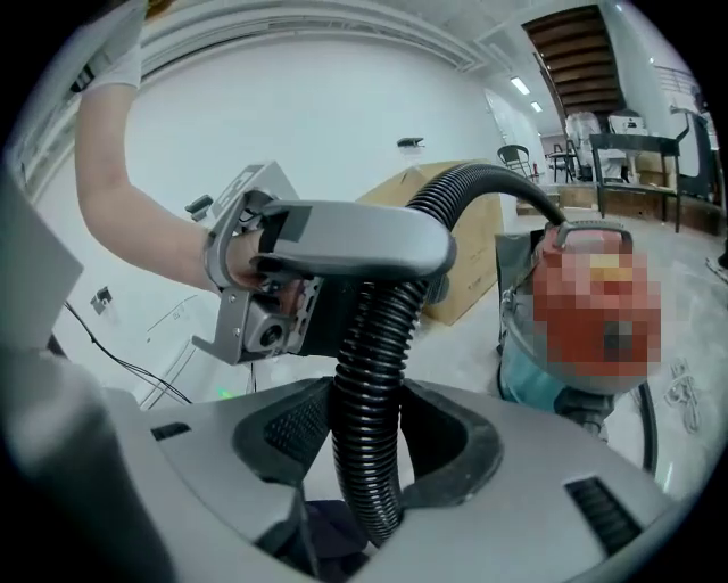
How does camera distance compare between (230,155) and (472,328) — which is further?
(230,155)

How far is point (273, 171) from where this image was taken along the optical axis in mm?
102

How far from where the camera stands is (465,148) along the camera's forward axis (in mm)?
1671

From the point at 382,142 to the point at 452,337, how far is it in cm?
160.3

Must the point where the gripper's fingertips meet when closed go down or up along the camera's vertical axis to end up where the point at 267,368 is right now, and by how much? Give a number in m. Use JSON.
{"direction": "down", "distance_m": 0.370}

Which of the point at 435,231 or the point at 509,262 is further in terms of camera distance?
the point at 509,262

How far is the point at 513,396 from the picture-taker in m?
0.272

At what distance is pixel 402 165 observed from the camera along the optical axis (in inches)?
52.73

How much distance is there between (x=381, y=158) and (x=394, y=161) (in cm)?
13.3

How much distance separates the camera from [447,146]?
1529 millimetres

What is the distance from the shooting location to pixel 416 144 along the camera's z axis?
1331 mm

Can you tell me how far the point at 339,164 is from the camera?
111.0 centimetres

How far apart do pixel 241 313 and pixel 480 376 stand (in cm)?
65.2

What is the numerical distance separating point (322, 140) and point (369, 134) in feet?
1.384

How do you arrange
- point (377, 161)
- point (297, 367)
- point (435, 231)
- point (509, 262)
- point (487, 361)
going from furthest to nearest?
point (377, 161) → point (297, 367) → point (487, 361) → point (509, 262) → point (435, 231)

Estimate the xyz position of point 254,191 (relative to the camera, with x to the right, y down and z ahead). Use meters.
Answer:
(-0.074, -0.067, 0.091)

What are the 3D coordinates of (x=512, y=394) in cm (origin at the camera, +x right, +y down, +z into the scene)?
(32.0, 22.2, 27.6)

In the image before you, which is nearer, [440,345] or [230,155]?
[440,345]

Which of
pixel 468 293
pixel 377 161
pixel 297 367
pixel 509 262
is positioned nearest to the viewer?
pixel 509 262

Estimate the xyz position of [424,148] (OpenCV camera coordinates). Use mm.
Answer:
(595, -1485, 1405)

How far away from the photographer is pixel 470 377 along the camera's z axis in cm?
49.4

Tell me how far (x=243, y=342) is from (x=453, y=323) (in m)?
0.808

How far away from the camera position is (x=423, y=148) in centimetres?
140.0

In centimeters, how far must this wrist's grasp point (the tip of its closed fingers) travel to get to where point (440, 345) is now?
66.2

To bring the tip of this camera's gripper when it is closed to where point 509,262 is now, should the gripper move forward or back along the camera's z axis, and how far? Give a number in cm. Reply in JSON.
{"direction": "forward", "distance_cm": 28.9}

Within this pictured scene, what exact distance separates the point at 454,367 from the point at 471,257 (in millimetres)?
446

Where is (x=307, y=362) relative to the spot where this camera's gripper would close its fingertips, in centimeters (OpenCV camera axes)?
(-31.5, 32.6, 76.8)
